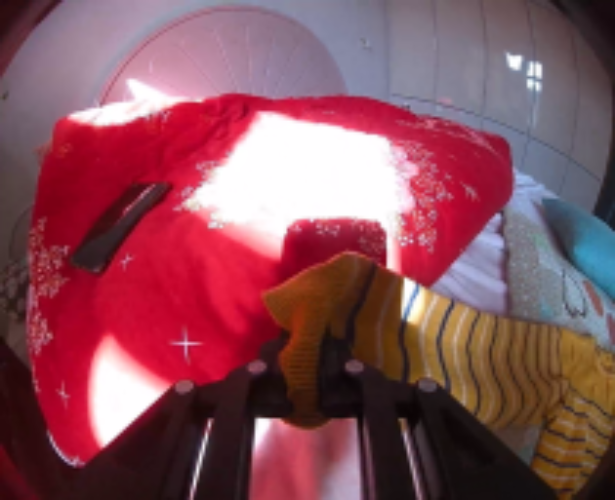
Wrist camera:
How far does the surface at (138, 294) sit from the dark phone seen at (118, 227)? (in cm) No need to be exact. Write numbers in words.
eleven centimetres
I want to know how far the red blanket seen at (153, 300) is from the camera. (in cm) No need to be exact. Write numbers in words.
fourteen centimetres
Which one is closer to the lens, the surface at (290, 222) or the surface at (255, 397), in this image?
the surface at (255, 397)
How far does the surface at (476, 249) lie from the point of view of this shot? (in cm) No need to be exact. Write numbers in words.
thirty-eight centimetres
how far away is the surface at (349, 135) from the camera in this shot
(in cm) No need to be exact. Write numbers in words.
thirty-four centimetres
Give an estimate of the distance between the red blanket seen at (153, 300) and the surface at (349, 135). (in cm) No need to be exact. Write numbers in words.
thirty-five centimetres
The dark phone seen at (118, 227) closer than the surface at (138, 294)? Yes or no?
no
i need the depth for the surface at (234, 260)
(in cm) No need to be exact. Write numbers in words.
seventeen centimetres
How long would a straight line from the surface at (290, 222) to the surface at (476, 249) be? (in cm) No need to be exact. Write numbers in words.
forty centimetres
